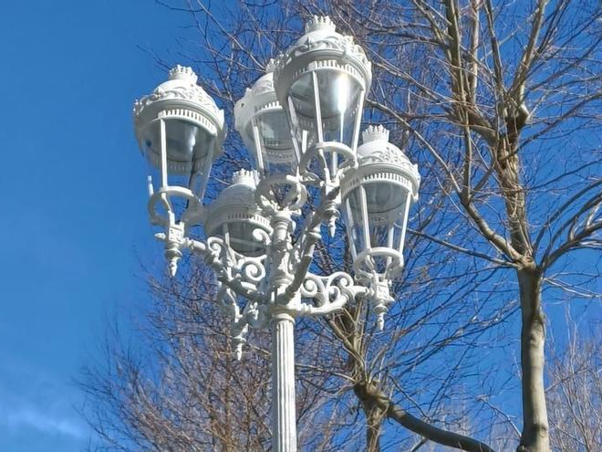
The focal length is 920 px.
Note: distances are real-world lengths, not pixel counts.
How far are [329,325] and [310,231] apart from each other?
19.2 ft

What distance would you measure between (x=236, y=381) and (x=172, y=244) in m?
7.55

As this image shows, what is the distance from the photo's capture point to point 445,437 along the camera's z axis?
7.81 metres

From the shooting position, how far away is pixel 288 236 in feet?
15.6

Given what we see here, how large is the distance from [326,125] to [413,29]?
4552 millimetres

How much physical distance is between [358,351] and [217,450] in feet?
9.66

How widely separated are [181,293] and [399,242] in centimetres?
814

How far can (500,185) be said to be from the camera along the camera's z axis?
786cm

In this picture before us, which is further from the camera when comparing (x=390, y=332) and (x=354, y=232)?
(x=390, y=332)

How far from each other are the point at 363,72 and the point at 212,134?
88 centimetres

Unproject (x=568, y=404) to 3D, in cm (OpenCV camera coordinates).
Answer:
(360, 240, 1251)

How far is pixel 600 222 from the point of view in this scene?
24.9 feet

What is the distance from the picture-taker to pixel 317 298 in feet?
16.0

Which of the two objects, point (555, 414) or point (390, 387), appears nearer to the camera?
point (390, 387)

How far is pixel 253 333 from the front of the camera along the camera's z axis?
11.9m

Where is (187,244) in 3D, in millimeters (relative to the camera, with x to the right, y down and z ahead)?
(-583, 94, 4725)

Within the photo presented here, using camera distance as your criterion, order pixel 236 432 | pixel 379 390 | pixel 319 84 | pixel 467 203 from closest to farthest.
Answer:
pixel 319 84, pixel 467 203, pixel 379 390, pixel 236 432

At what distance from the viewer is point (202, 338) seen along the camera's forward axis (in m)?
12.6

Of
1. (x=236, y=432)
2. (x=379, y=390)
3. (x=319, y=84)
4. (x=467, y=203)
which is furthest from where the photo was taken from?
(x=236, y=432)

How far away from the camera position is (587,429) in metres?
12.1

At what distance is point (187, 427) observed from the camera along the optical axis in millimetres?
12262

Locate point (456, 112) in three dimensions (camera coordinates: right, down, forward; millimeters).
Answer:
(1358, -988, 8108)

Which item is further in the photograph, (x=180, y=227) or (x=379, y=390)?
(x=379, y=390)
